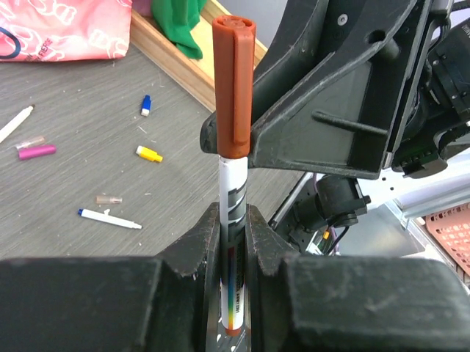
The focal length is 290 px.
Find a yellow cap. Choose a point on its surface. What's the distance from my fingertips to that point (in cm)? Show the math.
Where the fingertips would meet: pixel (231, 210), depth ~ 14.9 cm
Yellow cap: pixel (148, 154), depth ~ 45.2 cm
Forward = object depth - fingertip depth = 45.2 - 14.9 = 30.3 cm
Right of the fingertips ~ -13.4 cm
Down from the fingertips ~ -5.3 cm
Straight-line distance = sqrt(forward**2 + right**2 + down**2) = sqrt(30.3**2 + (-13.4)**2 + (-5.3)**2) = 33.6 cm
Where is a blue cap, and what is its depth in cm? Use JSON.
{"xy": [145, 107], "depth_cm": 48.5}
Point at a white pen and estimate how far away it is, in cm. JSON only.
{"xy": [233, 193], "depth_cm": 10.2}
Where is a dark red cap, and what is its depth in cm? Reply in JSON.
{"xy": [233, 80], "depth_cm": 8.1}
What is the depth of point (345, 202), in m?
0.45
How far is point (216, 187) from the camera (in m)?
0.50
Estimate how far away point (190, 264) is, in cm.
7.3
